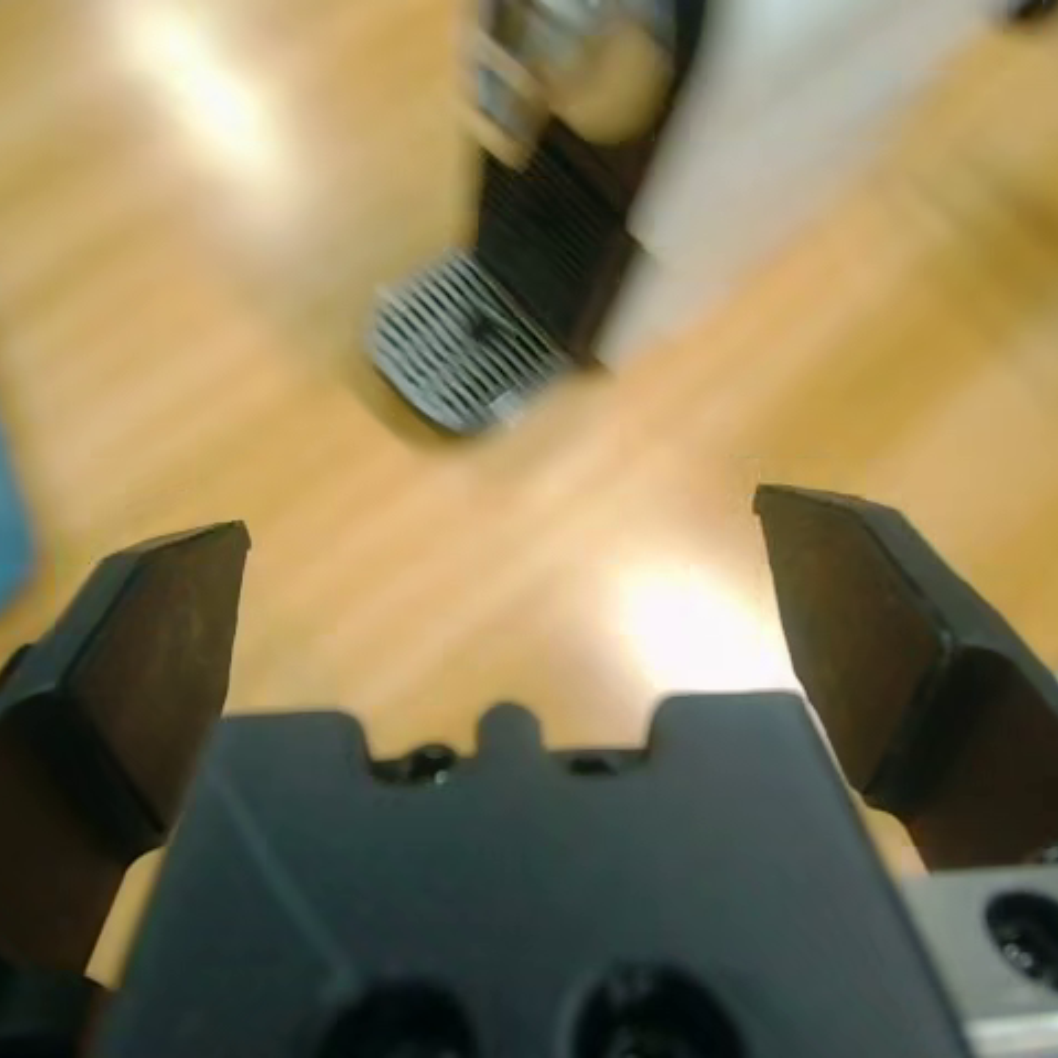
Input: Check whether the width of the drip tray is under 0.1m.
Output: yes
